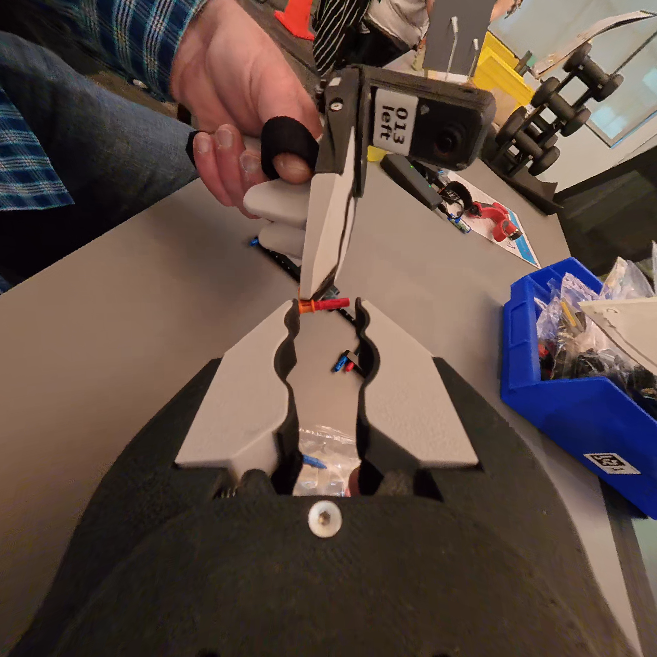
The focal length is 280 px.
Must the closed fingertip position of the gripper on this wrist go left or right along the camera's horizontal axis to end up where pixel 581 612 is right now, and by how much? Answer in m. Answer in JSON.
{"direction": "right", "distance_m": 0.039}

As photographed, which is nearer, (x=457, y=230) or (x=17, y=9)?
(x=457, y=230)

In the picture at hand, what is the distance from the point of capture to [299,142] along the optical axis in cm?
14.7

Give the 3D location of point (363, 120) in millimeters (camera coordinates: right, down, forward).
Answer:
(21, -124, 164)

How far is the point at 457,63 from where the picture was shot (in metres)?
0.679

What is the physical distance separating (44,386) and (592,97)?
4.135ft

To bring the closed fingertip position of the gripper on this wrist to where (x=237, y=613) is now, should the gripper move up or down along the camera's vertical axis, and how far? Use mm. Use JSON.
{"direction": "down", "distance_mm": 55}

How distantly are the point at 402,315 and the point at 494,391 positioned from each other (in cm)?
14.4

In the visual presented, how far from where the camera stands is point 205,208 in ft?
0.856

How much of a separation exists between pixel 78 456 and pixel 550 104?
47.14 inches

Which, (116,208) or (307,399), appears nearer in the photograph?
(307,399)

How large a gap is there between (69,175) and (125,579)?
380mm

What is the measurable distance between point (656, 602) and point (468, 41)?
107.8cm

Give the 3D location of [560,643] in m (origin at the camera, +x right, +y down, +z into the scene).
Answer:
(0.031, 0.043, 0.037)

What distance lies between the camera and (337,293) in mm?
280

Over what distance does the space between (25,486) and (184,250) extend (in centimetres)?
17.3

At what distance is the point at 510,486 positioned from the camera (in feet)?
0.191

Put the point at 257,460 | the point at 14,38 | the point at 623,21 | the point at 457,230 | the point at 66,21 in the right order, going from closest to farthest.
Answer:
the point at 257,460, the point at 66,21, the point at 14,38, the point at 457,230, the point at 623,21

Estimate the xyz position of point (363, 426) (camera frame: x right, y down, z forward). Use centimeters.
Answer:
(0.9, 2.6, 7.3)

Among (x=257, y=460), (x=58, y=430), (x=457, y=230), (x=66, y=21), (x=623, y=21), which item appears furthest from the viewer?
(x=623, y=21)

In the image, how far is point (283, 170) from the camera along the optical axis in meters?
0.151

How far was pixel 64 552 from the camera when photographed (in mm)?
128

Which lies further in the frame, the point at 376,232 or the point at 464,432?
the point at 376,232

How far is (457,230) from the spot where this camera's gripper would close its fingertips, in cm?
45.5

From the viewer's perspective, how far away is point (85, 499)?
13.9 centimetres

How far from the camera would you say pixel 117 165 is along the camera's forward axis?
12.15 inches

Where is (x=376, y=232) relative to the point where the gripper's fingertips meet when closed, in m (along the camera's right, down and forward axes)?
(0.065, -0.117, 0.223)
